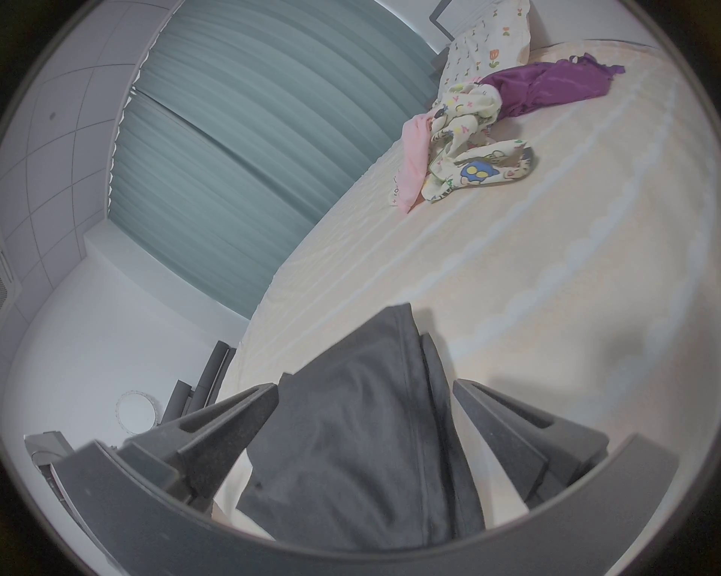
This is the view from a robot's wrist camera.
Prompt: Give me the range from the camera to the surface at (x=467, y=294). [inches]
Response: 5.8 in

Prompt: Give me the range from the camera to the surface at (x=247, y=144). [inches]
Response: 45.2 in

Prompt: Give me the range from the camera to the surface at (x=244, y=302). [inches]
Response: 86.4 in

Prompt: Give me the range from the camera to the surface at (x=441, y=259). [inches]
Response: 7.6 in

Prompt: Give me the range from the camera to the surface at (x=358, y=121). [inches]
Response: 43.7 in

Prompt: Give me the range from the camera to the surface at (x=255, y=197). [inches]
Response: 56.4 in

